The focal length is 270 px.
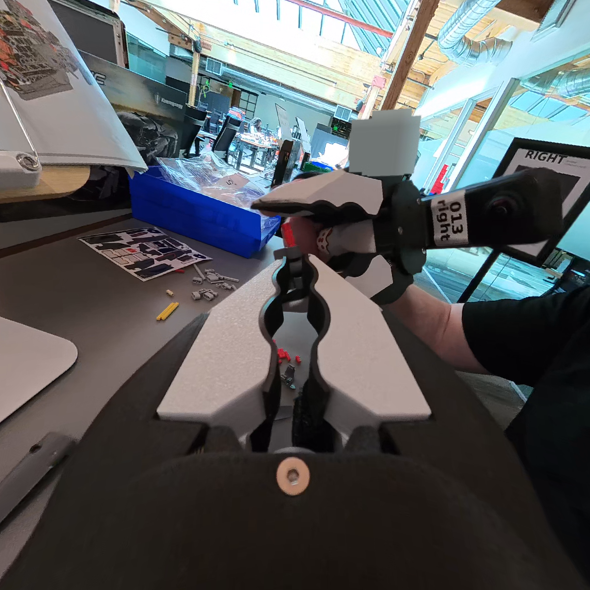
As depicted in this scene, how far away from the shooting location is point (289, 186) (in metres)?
0.143

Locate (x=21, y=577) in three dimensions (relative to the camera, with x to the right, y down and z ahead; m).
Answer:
(-0.041, 0.042, 0.043)

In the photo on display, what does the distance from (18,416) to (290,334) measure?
0.287 m

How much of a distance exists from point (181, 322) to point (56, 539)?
32.8cm

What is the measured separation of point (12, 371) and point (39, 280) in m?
0.156

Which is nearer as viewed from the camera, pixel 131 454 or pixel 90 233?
pixel 131 454

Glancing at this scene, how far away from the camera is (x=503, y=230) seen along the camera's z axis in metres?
0.177

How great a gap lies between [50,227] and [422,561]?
0.608m

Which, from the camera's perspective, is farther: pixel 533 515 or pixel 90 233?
pixel 90 233

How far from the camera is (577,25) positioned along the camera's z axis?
241.0 centimetres

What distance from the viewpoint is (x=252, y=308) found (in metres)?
0.096

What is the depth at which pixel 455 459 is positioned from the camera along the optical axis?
0.056m

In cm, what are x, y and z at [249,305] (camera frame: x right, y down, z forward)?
(-1.6, 0.3, 9.8)

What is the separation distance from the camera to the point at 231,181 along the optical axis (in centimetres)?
64.7

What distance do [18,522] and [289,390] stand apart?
22.0 centimetres

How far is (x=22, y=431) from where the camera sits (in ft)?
0.678

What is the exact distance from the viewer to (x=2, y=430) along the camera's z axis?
0.204 metres

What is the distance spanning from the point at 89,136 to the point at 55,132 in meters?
0.033

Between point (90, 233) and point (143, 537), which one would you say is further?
point (90, 233)

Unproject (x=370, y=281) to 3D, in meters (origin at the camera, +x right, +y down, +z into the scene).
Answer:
(0.050, -0.010, 0.182)

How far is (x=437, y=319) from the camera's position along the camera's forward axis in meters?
0.392
